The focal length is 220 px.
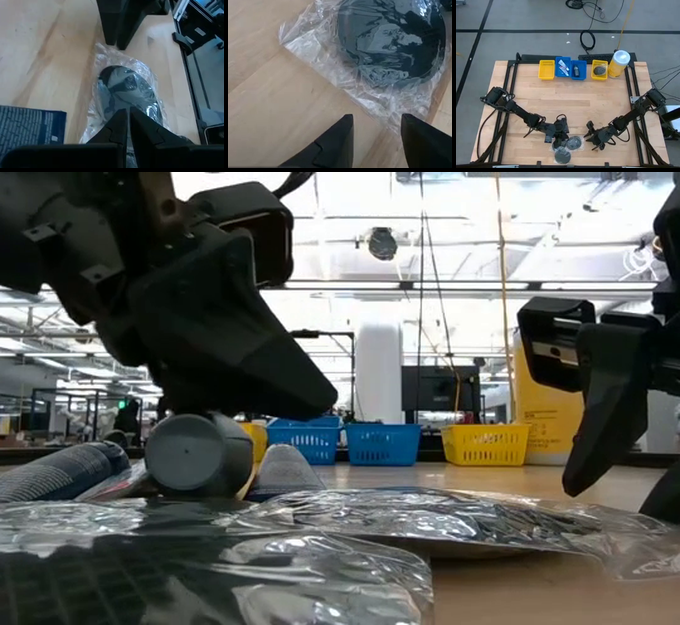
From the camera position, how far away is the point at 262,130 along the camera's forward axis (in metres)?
0.098

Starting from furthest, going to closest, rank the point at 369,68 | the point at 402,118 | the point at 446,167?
the point at 369,68
the point at 402,118
the point at 446,167

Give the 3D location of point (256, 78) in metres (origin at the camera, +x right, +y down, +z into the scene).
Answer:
(-0.040, -0.003, 0.109)

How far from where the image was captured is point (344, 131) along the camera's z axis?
0.273ft

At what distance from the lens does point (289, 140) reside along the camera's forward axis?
10.0cm

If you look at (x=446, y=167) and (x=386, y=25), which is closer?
(x=446, y=167)

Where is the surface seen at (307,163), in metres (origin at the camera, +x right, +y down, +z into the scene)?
(-0.009, 0.022, 0.060)

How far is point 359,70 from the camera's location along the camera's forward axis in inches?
4.97

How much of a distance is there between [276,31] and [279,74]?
0.027 metres

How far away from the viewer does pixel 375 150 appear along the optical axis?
109mm

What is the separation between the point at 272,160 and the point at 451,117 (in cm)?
10.7

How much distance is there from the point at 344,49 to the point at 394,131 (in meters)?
0.054

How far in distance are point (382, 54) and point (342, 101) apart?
0.037m

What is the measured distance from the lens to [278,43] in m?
0.121

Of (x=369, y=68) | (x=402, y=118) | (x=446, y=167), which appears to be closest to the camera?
(x=446, y=167)

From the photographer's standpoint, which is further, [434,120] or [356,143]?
[434,120]

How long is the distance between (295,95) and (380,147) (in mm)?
50

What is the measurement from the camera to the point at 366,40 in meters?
0.127

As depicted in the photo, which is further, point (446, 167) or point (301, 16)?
point (301, 16)

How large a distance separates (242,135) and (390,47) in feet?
0.293

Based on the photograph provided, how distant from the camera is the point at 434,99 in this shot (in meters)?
0.136

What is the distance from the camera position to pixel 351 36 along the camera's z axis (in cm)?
12.7

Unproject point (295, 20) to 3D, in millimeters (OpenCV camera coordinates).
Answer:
(-26, -38, 133)
